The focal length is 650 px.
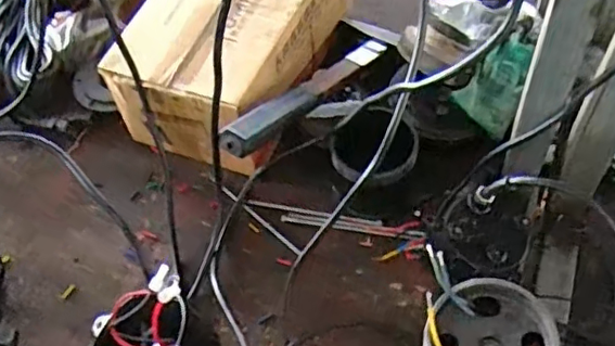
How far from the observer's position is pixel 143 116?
2.329ft

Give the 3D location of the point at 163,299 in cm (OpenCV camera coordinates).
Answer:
(-10.8, 9.5, 48.7)

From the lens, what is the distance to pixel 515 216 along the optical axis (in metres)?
0.629

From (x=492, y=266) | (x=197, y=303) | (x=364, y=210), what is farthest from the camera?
(x=364, y=210)

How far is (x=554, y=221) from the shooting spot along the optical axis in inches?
27.20

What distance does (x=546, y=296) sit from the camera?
0.656 m

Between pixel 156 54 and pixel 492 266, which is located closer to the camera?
pixel 492 266

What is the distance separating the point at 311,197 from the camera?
770 mm

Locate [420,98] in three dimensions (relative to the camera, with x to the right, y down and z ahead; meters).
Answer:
(0.131, -0.087, 0.747)

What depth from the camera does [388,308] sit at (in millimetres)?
661

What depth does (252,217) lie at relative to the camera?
0.729 m

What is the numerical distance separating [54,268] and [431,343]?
1.472 ft

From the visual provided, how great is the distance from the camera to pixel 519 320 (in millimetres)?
469

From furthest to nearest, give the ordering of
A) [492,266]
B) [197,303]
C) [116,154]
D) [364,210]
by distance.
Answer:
[116,154]
[364,210]
[197,303]
[492,266]

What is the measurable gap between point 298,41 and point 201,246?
261mm

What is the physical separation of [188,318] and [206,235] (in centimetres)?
24.7

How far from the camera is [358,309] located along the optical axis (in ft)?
2.186

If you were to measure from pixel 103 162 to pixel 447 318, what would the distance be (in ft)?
1.751

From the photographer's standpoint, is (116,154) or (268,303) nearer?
(268,303)

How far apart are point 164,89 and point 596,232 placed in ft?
1.551

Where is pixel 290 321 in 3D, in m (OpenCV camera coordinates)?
(-0.018, 0.152, 0.660)

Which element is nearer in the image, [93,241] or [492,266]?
[492,266]

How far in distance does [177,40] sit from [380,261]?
33.5 cm
